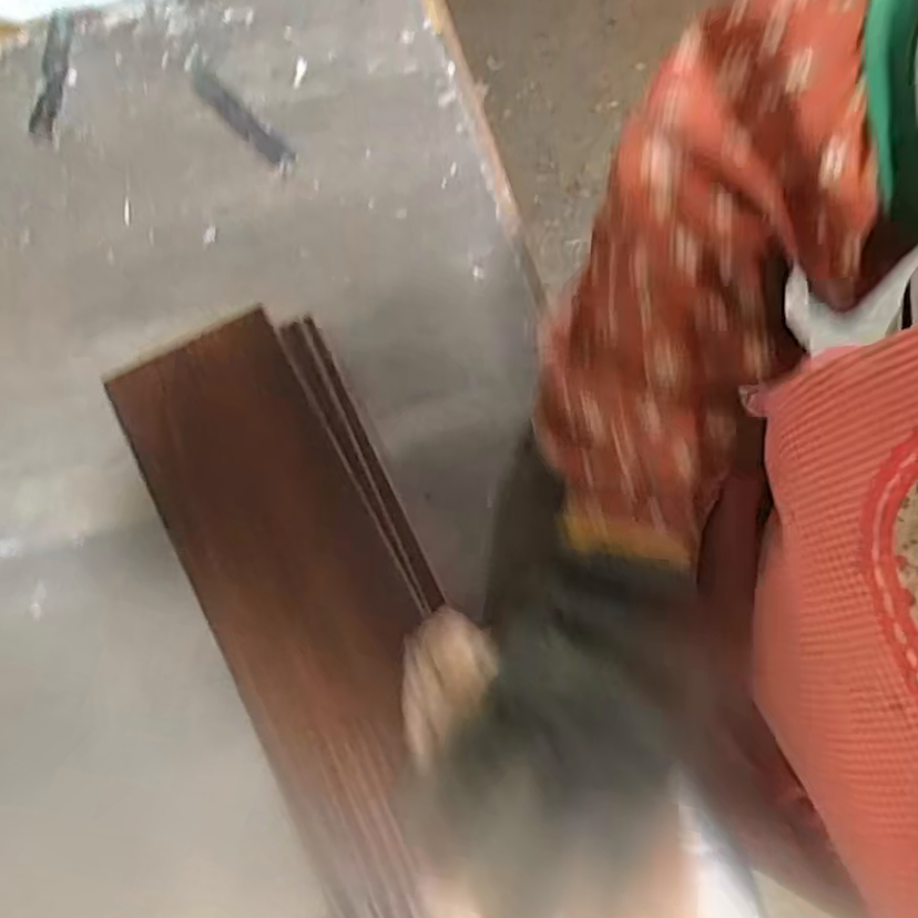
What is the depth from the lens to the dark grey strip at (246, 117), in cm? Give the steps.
Edge pixels: (191, 67), (292, 164)
Actual size across the view ≈ 8.5 cm
Size in pixels = √((292 - 191)² + (164 - 67)²) = 140 px
Focal length ≈ 750 px
Depth = focal length × actual size / size in pixels = 750 × 8.5 / 140 = 45.5 cm
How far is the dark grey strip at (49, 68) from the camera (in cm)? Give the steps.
Edge pixels: (65, 12), (40, 138)
Actual size across the view ≈ 8.1 cm
Size in pixels = √((65 - 40)² + (138 - 12)²) = 128 px
Depth = focal length × actual size / size in pixels = 750 × 8.1 / 128 = 47.5 cm
